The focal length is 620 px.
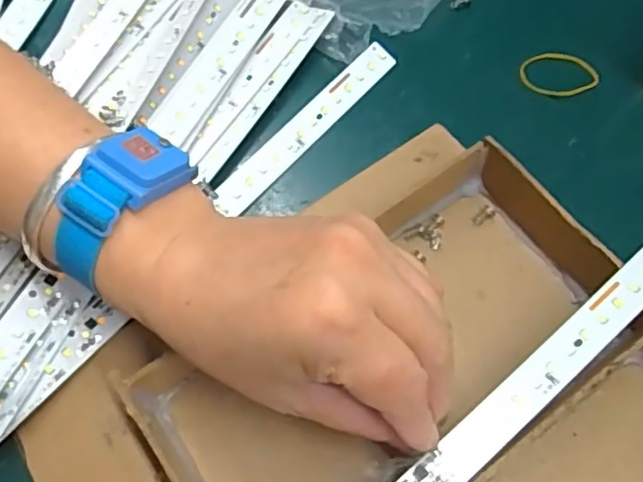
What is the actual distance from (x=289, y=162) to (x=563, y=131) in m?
0.154

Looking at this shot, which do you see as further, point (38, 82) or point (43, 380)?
point (43, 380)

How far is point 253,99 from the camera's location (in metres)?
0.342

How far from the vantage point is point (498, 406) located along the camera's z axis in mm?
247

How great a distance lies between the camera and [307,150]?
0.336 metres

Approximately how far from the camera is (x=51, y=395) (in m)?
0.274

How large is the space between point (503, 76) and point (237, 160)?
6.38 inches

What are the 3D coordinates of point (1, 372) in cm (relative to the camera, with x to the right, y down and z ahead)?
(-13.3, 5.5, 25.6)

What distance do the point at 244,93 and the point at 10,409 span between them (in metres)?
0.196

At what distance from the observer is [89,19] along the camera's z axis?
1.145ft

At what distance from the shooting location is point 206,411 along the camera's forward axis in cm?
27.7

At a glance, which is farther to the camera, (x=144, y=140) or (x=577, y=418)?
(x=577, y=418)

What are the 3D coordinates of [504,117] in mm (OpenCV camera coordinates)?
(103, -69, 347)

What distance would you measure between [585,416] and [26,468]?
0.245m

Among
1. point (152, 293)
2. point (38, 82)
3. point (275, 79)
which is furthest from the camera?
point (275, 79)

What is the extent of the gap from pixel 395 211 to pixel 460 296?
53 mm

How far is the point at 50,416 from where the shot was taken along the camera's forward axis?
27.4 cm

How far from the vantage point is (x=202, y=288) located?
0.211 metres

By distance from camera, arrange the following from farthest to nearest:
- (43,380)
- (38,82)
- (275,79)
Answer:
(275,79)
(43,380)
(38,82)

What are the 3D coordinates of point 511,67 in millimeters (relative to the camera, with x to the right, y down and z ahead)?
(111, -101, 360)

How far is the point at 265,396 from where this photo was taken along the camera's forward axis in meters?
0.220

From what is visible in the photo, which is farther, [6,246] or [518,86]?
[518,86]

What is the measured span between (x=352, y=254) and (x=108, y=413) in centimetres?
15.0
